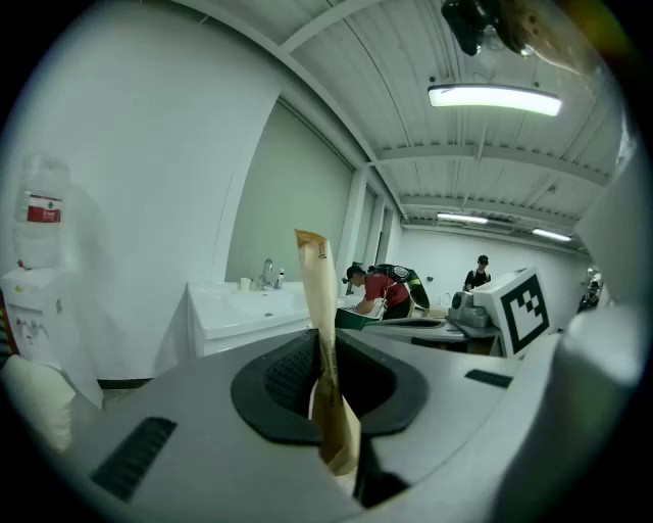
Tell me how much more distant the spot at (332, 205) is than the packet located at (324, 337). Give it in m. Reply in plain English. Answer: Roughly 1.80m.
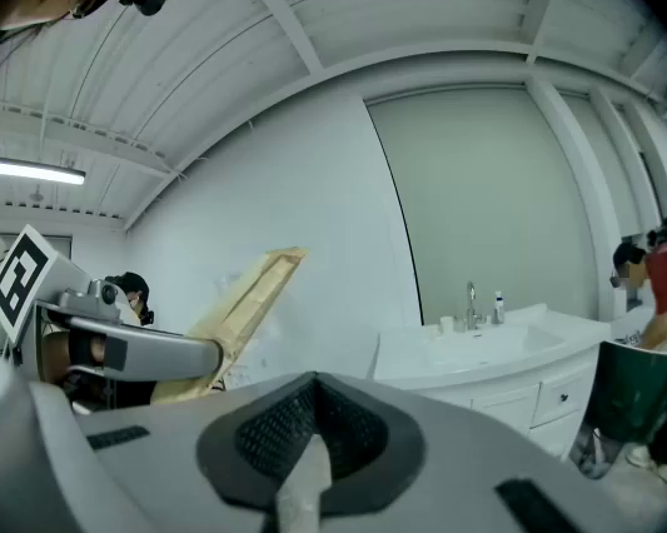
Tell me how much more distant the spot at (493, 194) is than the packet located at (237, 320). Give it in m. Reply in plain English. Answer: Roughly 0.86m.
